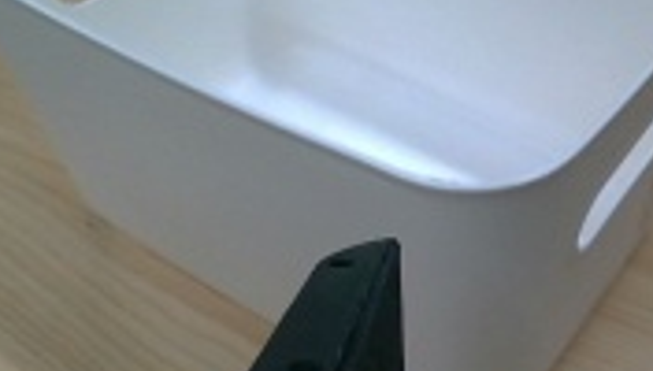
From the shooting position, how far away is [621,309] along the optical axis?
341 mm

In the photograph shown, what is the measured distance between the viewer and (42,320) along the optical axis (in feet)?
1.264

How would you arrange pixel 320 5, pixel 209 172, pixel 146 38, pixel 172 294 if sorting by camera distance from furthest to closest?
pixel 320 5
pixel 146 38
pixel 172 294
pixel 209 172

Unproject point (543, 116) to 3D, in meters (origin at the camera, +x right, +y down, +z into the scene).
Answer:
(0.109, -0.035, 0.401)

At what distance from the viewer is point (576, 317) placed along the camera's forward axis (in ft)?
1.013

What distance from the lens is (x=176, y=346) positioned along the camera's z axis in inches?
14.35

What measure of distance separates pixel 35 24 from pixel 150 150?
0.169ft

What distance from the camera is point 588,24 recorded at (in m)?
0.354

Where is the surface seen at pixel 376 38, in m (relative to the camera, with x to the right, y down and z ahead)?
(0.029, -0.080, 0.458)

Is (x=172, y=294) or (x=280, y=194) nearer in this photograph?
(x=280, y=194)

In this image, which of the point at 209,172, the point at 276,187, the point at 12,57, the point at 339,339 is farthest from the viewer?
the point at 12,57

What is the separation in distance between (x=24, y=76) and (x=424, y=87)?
196mm

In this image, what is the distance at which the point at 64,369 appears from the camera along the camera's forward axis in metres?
0.365

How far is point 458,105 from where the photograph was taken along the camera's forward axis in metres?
0.432

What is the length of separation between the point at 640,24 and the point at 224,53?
0.227 m

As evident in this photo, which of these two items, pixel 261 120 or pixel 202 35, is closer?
pixel 261 120

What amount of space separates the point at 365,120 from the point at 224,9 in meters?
0.092

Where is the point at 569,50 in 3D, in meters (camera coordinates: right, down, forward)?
(0.112, -0.064, 0.369)

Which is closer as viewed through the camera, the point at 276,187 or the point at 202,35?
the point at 276,187

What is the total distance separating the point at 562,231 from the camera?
0.231 meters

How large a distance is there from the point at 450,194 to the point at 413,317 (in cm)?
7.0

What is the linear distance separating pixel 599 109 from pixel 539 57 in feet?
0.126

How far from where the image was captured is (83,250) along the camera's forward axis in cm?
41.2
